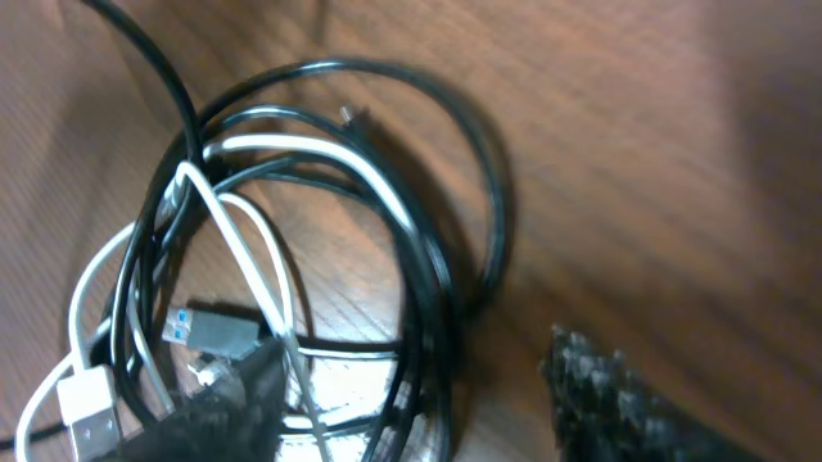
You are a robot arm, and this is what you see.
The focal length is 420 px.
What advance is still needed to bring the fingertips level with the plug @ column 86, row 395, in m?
0.032 m.
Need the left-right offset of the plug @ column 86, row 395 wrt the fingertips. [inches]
Left: 4.3 in.
